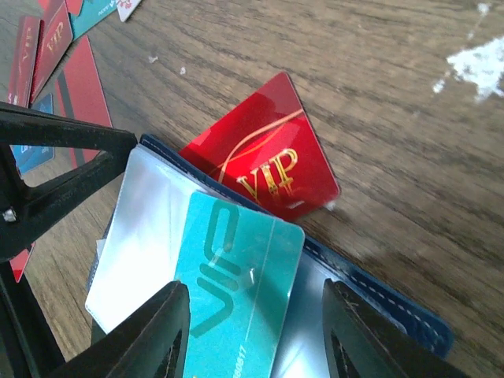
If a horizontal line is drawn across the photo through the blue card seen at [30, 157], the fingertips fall below it.
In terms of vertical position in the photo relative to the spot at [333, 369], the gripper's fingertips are further up.
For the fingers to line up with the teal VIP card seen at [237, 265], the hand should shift 0.007 metres to the left.
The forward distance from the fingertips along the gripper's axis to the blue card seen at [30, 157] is 0.176 metres.
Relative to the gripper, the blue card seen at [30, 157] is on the left.
